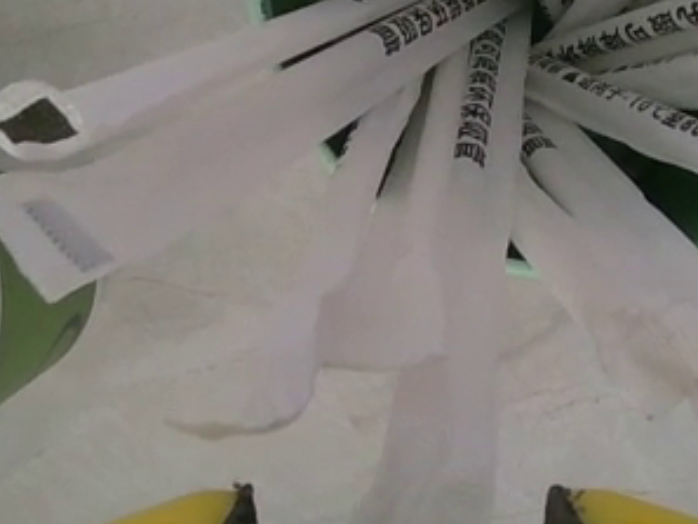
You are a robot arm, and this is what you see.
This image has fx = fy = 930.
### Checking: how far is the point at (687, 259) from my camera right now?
12.3 cm

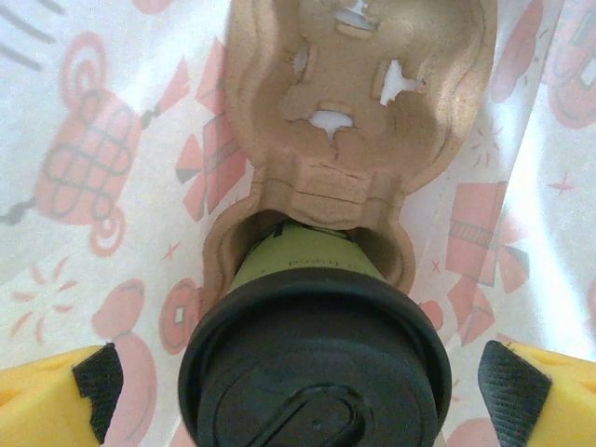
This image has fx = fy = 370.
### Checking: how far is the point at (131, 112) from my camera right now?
9.5 cm

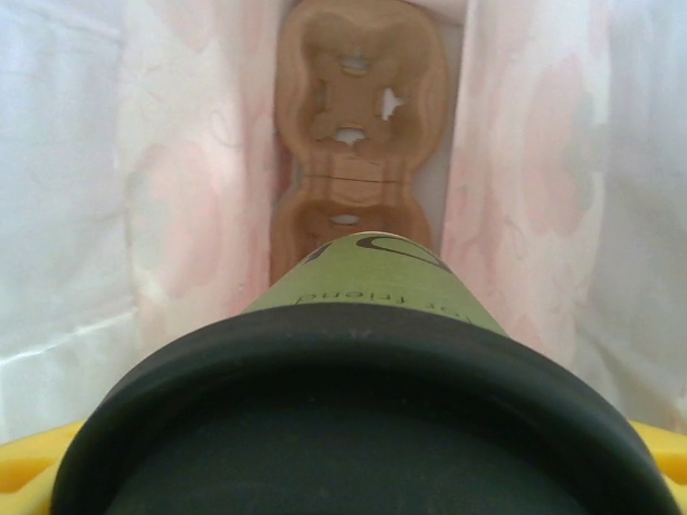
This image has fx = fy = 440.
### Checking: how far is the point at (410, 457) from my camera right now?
4.8 cm

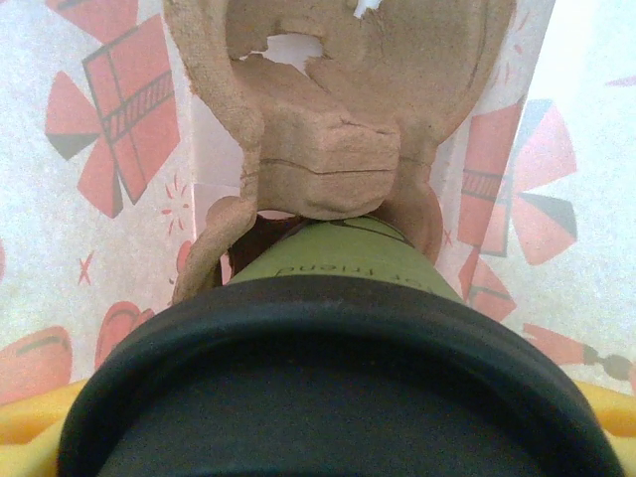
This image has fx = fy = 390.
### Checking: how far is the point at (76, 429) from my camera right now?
6.2 cm

